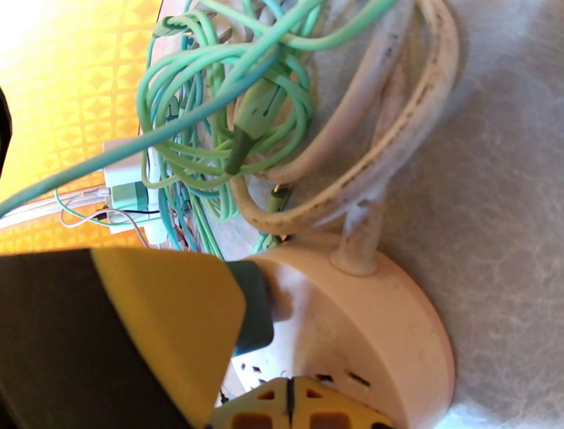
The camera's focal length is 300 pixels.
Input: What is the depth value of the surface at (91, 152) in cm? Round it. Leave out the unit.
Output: 56
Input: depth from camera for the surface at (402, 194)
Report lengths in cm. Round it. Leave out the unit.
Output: 7
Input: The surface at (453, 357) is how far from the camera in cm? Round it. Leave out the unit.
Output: 6
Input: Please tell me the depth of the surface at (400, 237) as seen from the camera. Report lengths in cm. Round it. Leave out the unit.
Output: 8
